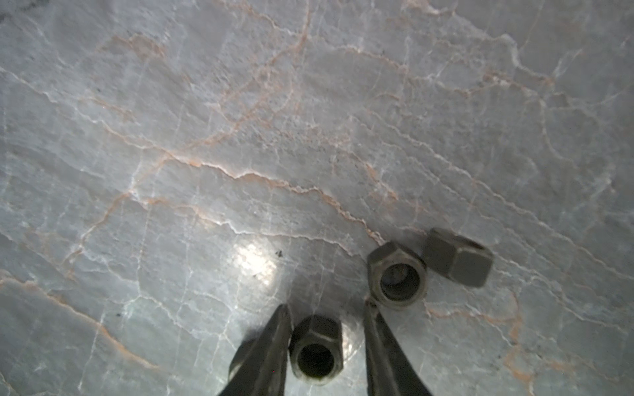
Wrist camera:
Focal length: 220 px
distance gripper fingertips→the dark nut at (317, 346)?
It measures 0.011 metres.
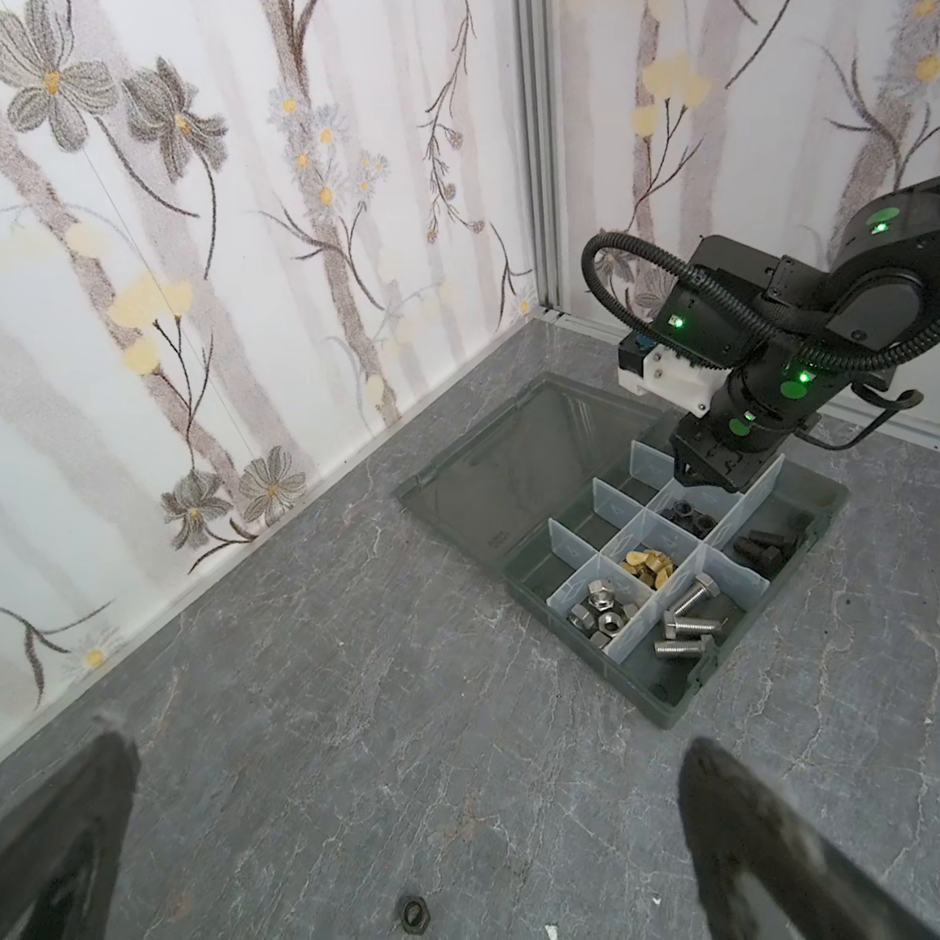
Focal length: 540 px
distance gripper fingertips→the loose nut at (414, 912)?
It measures 0.431 metres.
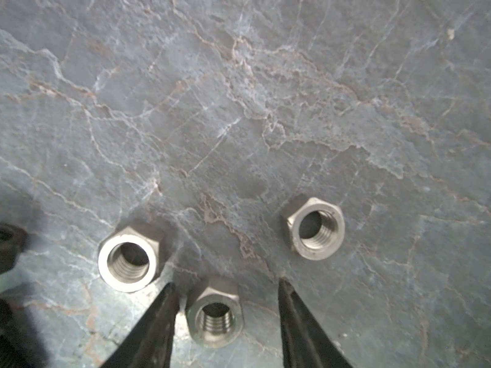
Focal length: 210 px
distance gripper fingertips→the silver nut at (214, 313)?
It measures 0.013 metres.
